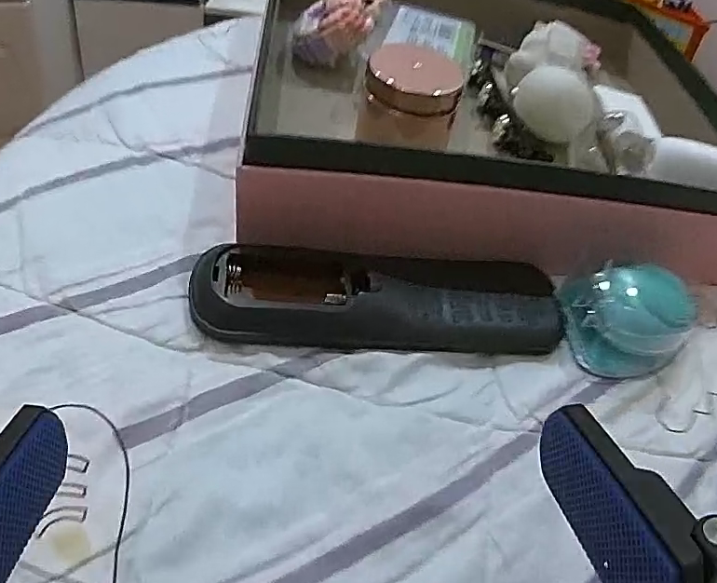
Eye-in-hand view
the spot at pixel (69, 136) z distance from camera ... 26.1 cm
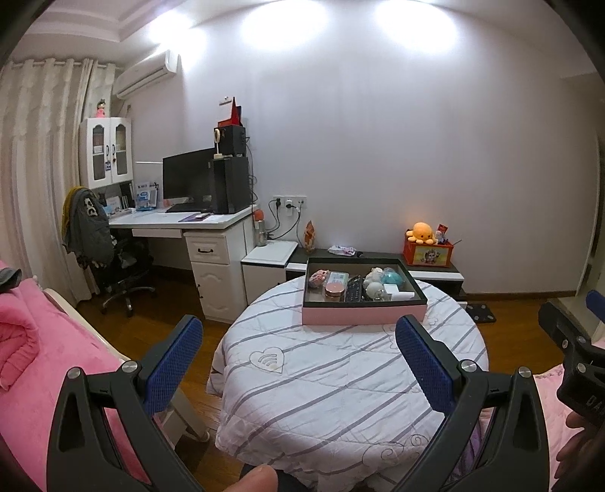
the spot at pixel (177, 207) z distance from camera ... 174.3 cm
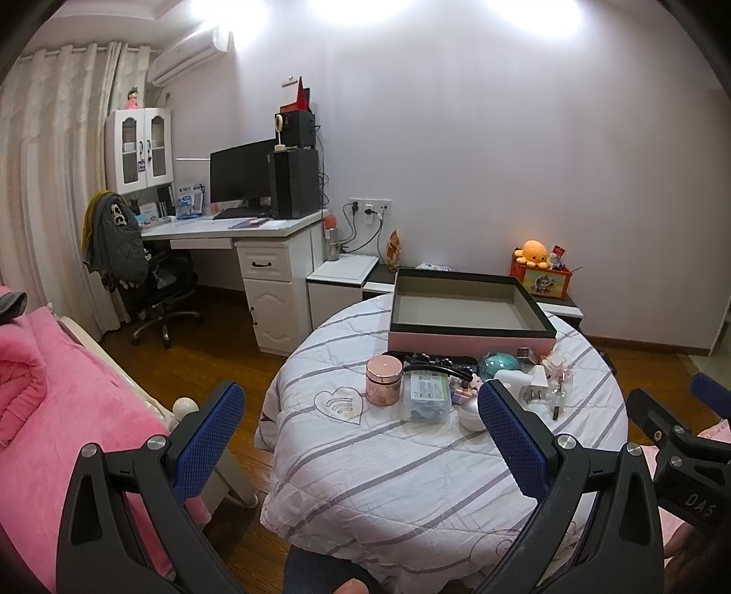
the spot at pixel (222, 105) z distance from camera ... 150.8 cm
